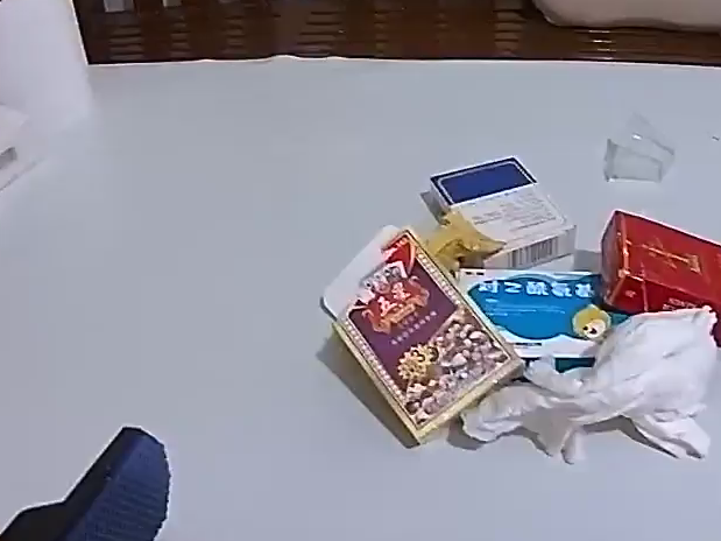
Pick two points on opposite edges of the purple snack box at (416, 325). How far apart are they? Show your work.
Real span ≈ 5.9 cm
Opposite edges: (360, 369), (462, 291)
Apparent span = √((462 − 360)² + (369 − 291)²) = 128 px
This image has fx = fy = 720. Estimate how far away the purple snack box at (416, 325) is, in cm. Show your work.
Distance = focal length × real span / apparent span = 720 × 5.9 / 128 = 33.2 cm
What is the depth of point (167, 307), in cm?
39.0
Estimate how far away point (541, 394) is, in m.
0.288
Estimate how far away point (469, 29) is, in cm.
123.9
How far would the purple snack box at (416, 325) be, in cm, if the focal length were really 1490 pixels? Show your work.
Distance = focal length × real span / apparent span = 1490 × 5.9 / 128 = 68.7 cm
